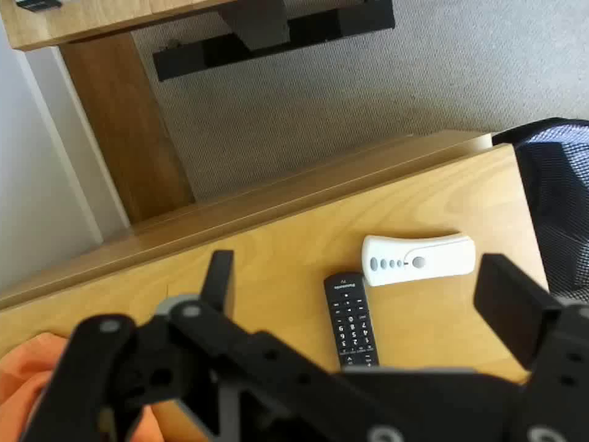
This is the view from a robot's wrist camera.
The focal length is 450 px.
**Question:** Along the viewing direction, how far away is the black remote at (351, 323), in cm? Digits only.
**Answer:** 56

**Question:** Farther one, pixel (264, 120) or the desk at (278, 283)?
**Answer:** pixel (264, 120)

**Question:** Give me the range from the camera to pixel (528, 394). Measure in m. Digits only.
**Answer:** 0.08

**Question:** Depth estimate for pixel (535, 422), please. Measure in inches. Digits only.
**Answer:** 3

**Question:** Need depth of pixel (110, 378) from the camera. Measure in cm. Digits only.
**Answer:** 9

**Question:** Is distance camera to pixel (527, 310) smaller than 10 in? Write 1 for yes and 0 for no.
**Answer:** 1

